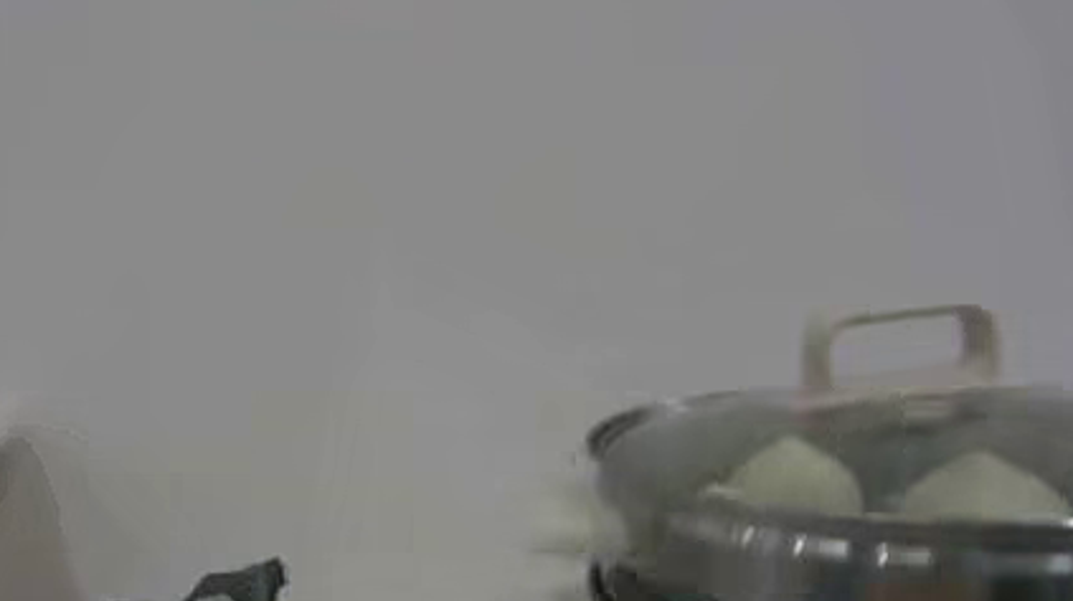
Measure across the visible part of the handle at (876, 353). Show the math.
Real size: about 15.8 cm
Endpoints: (803, 360), (997, 344)
Size in the image = sqrt((997 - 803)^2 + (360 - 344)^2) = 195 px
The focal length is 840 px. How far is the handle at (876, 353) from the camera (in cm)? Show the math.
Distance = focal length * real size / size in the image = 840 * 15.8 / 195 = 68.1 cm
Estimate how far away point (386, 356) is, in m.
0.726
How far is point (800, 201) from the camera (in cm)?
69.7
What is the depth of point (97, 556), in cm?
75.6
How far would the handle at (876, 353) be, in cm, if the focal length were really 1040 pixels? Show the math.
Distance = focal length * real size / size in the image = 1040 * 15.8 / 195 = 84.3 cm
